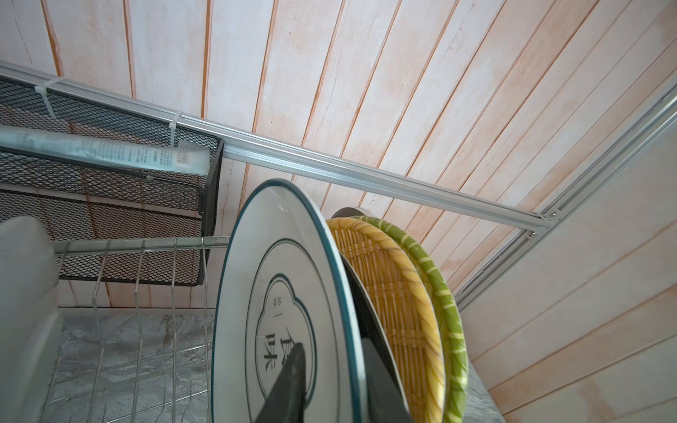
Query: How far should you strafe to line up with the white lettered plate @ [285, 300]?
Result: Left by 1.0 inches.
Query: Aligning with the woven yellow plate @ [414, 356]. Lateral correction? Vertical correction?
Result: Right by 1.6 inches; down by 0.9 inches.
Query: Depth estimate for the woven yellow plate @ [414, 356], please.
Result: 4.6 inches.
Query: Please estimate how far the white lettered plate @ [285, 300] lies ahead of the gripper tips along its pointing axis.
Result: 1.4 inches.
